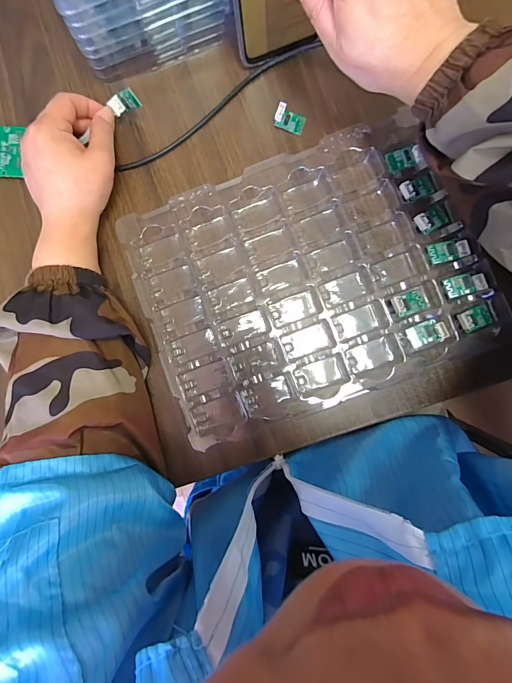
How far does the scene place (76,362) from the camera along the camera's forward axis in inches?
9.67

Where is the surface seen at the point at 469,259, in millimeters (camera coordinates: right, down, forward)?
(171, -68, 291)

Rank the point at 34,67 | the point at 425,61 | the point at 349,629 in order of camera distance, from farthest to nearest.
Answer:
the point at 34,67
the point at 425,61
the point at 349,629

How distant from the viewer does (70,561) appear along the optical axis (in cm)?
21.0

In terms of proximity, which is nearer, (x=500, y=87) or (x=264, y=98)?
(x=500, y=87)

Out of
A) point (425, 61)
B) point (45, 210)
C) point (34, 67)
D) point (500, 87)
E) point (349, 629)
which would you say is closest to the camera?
point (349, 629)

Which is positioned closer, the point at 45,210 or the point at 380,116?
the point at 45,210

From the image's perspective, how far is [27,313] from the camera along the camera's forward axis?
9.18 inches

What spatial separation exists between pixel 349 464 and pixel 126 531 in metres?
0.16

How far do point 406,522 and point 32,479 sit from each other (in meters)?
0.23

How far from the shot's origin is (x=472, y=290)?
0.30 meters

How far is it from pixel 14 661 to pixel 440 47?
1.362ft

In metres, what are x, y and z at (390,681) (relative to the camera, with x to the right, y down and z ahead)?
(0.033, 0.085, 0.097)

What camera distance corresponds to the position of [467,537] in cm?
16.4

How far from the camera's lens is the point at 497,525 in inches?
6.36

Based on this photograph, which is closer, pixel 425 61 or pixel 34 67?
pixel 425 61

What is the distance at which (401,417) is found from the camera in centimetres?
30.6

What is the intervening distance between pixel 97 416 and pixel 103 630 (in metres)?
0.12

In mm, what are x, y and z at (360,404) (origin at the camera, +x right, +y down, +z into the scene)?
(86, 51, 304)

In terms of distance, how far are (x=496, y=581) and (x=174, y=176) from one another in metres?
0.34

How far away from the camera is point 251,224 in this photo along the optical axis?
1.006 feet

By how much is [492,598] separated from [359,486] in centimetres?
9.5

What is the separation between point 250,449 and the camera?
0.30 meters
